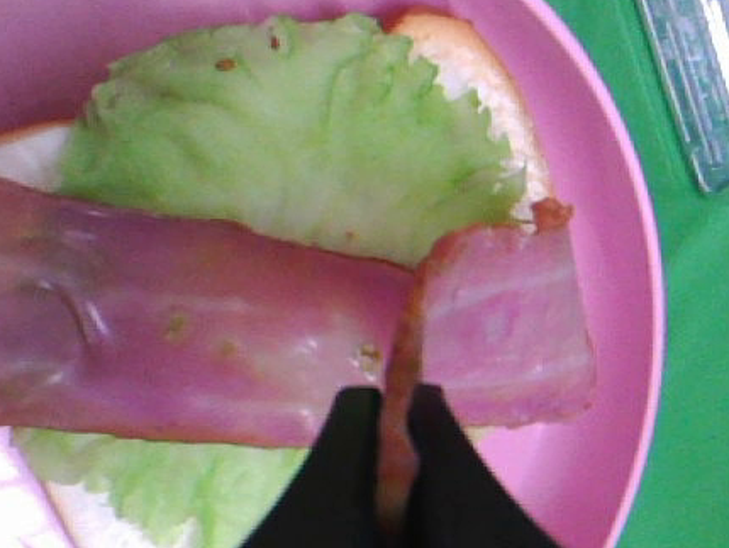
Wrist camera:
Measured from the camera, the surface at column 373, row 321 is 18 cm away.
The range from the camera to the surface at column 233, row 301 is 17 cm.
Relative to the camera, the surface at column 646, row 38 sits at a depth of 24 cm.
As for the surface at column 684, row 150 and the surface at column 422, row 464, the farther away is the surface at column 684, row 150.
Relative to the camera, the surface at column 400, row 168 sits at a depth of 18 cm.
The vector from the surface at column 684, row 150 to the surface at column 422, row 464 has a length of 19 cm.
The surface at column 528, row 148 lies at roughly 20 cm from the camera.
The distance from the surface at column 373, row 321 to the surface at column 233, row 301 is 3 cm.
